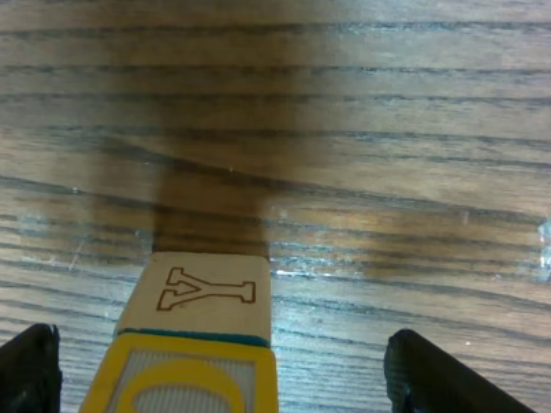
[request] With the wrist camera held in place, toward which side should the yellow-faced cube seen at (177, 386) be moved to centre it horizontally in the image?
1. right 2. left
[reply] 1
[request] Measured from the camera's view, what's the offset of the wooden cube seen at (201, 293) from the yellow-faced cube seen at (177, 386) in left/right, up/down and forward/back?
[reply] right: 0.2 centimetres, up: 1.0 centimetres and forward: 2.3 centimetres
